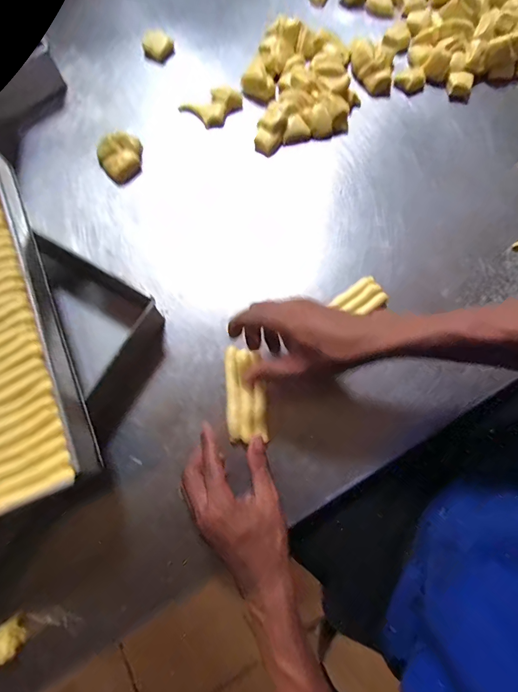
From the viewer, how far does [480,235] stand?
48.3 centimetres

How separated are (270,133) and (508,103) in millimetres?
388

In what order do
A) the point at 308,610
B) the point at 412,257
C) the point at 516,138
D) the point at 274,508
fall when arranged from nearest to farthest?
the point at 274,508
the point at 308,610
the point at 412,257
the point at 516,138

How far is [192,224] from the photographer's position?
1.636 feet

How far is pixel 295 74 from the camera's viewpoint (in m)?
0.540

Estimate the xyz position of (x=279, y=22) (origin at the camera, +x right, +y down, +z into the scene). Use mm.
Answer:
(35, -541, 581)

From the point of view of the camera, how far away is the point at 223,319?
1.481 ft

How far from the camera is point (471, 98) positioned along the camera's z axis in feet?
1.784

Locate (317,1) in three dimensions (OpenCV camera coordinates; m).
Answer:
(0.105, -0.616, 0.621)

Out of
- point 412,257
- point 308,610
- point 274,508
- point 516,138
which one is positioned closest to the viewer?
point 274,508

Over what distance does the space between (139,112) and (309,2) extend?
0.396 metres

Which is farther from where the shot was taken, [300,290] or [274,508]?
[300,290]

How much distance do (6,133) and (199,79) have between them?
1.020ft

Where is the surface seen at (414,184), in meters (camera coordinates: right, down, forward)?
(0.232, -0.239, 0.511)

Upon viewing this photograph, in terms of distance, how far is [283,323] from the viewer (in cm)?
32.5

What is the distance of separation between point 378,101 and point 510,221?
0.283 m

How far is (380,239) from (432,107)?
266 mm

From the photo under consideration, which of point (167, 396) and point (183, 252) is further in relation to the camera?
point (183, 252)

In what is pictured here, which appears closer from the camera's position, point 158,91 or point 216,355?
point 216,355

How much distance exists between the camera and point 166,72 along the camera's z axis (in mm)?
587

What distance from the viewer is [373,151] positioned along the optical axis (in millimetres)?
531

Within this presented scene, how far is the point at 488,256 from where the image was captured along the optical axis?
472mm

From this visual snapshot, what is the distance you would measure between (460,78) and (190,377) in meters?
0.615
